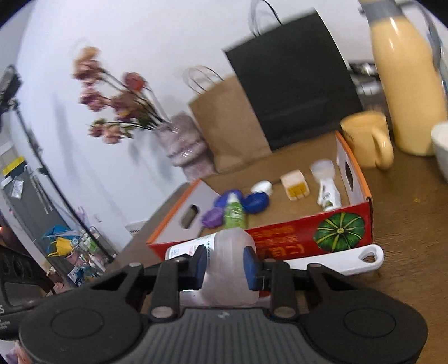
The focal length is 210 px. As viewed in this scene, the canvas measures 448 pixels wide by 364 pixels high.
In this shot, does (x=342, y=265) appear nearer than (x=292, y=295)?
No

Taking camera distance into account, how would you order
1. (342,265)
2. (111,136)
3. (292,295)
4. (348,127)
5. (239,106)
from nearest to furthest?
(292,295) < (342,265) < (348,127) < (239,106) < (111,136)

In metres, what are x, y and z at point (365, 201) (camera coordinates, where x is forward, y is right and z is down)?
(0.166, 0.133, 0.000)

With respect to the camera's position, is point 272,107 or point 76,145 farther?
point 76,145

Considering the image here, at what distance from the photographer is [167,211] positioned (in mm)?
639

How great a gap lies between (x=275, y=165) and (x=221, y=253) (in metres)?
0.32

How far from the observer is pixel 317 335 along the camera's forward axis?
0.04 m

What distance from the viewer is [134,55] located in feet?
1.87

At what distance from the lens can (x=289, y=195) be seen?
34.7 cm

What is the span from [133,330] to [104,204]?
1500 millimetres

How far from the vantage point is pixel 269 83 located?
1.353 feet

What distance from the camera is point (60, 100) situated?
0.86 metres

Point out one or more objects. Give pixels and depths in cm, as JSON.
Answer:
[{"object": "small white tube", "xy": [328, 193], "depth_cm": 27.5}, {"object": "box", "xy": [294, 238], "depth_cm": 21.6}, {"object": "white handle", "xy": [350, 259], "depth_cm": 17.7}]

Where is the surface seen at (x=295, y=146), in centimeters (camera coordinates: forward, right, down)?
(37.6, 13.6, -10.7)

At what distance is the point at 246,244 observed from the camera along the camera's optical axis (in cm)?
14.2

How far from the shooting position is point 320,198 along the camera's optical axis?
287 millimetres

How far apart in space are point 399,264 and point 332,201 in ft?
0.41

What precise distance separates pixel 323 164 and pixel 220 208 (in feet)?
0.72
